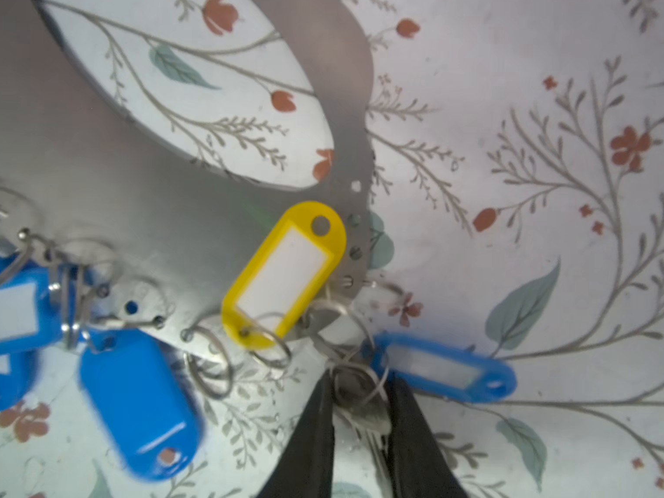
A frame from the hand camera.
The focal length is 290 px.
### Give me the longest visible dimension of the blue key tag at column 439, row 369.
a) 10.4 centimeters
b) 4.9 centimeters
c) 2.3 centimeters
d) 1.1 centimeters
b

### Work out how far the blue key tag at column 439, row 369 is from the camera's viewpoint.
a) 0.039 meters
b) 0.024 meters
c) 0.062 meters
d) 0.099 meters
d

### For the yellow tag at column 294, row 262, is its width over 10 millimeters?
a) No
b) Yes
b

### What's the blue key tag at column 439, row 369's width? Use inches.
0.6 inches

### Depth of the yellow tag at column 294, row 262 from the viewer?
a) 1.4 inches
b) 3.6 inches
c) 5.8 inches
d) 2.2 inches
b

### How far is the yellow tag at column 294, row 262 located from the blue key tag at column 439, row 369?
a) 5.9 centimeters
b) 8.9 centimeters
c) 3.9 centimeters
a

